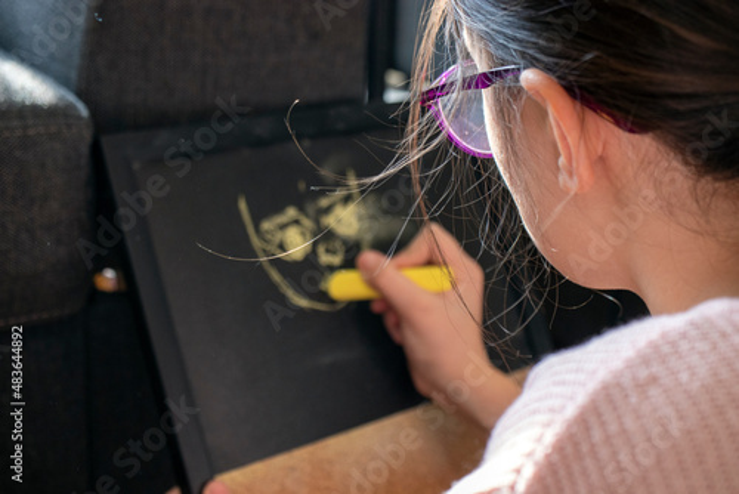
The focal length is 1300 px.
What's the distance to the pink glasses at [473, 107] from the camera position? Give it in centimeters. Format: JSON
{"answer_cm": 70.2}

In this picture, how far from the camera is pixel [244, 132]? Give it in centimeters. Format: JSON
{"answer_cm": 84.1}

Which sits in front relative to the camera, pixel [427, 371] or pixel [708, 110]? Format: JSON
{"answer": "pixel [708, 110]"}

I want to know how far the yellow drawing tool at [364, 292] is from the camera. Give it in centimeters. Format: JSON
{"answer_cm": 85.2}

